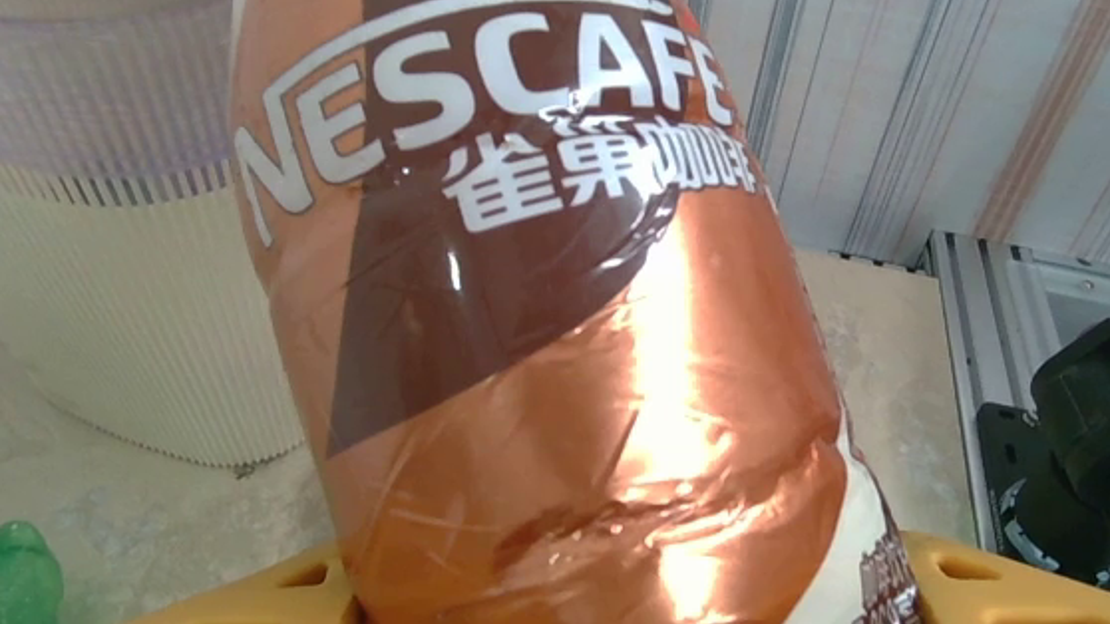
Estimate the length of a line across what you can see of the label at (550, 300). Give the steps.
True span: about 5.1 cm
Edges: (290, 375), (783, 234)
Span in pixels = sqrt((783 - 290)^2 + (375 - 234)^2) = 513 px
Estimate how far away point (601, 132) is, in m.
0.070
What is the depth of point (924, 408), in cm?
54.7
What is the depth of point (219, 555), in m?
0.413
